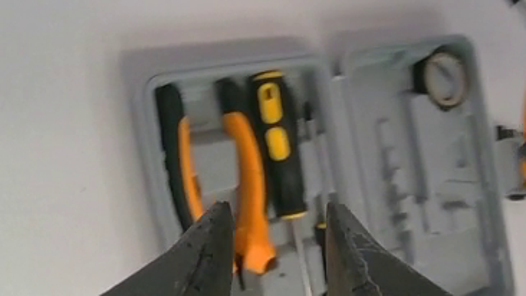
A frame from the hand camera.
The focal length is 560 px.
Input: Which side of the photo, top or bottom, should a crop start from so that the screwdriver near (270, 95) disappears before the pliers near (255, 250)? Format: JSON
Output: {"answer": "top"}
Input: Suppose a fan blew on the case near (411, 164) from the side that faces the centre of the picture. Which way would it get pushed, left or right? Format: JSON
Output: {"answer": "right"}
Input: If someone blew on the case near (411, 164) from the side facing the middle of the photo, which way would it drift in the image, left or right? Format: JSON
Output: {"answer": "right"}
